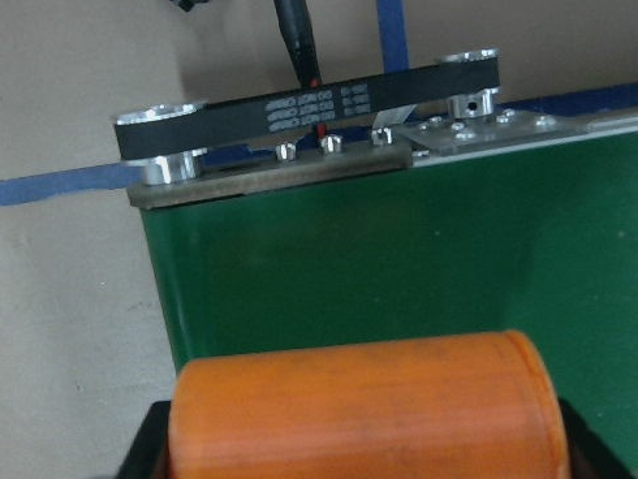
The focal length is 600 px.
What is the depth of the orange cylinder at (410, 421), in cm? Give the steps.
True size ≈ 7.4 cm
Endpoints: (169, 421), (563, 421)
Apparent size = 563 - 169 = 394 px
Depth = focal length × true size / apparent size = 600 × 7.4 / 394 = 11.3 cm
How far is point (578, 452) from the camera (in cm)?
11.1
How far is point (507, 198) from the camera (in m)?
0.178
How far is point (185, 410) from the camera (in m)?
0.116
